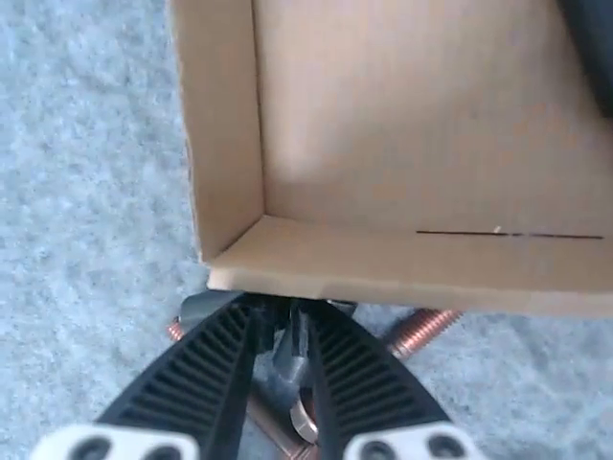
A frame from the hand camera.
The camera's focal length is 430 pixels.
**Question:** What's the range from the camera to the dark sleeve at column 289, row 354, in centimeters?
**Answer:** Around 13.5 centimeters

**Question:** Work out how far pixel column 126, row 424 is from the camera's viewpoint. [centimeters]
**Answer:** Around 7.7 centimeters

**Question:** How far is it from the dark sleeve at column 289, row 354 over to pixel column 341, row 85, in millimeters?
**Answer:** Around 88 millimeters

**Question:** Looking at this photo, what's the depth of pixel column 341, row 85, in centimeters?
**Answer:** Around 14.2 centimeters

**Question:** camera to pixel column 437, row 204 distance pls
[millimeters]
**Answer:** Around 139 millimeters

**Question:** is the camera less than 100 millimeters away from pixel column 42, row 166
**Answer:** No

